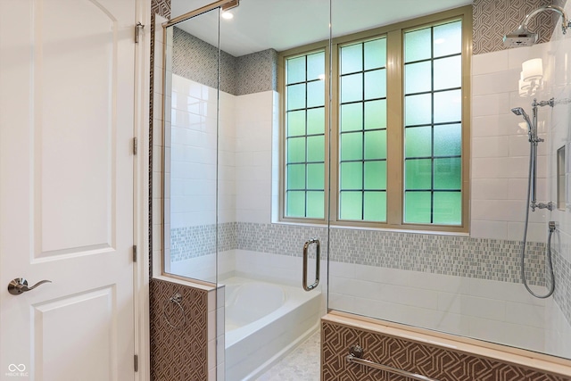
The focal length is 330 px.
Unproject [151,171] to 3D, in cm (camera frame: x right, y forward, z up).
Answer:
(-83, 203, 12)

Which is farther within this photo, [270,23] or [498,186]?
[270,23]

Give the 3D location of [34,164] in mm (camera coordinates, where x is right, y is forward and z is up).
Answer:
(-1156, 1512, 119)

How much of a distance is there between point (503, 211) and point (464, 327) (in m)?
0.90

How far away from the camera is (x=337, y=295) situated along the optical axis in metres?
1.75

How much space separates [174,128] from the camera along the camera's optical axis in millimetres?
2328

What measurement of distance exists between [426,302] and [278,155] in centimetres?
185

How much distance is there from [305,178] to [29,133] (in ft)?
7.13

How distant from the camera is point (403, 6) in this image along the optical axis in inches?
99.0

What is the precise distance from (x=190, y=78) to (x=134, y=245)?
4.67 feet

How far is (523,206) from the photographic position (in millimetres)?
2084

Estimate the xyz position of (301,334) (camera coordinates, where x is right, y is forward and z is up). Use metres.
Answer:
(0.13, 2.72, -1.19)

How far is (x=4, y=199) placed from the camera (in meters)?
1.42

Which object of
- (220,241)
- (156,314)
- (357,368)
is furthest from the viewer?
(220,241)

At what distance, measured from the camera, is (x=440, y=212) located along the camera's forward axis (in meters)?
2.45

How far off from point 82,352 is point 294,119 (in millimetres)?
2472

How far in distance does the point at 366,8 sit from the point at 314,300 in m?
2.42

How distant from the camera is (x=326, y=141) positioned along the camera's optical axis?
3080 mm

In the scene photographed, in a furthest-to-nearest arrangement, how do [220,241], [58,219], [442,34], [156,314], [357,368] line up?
[220,241], [442,34], [156,314], [58,219], [357,368]

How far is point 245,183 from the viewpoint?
326 centimetres

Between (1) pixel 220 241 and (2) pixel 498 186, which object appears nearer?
(2) pixel 498 186

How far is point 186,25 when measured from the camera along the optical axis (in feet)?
7.15

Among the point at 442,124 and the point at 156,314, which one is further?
the point at 442,124
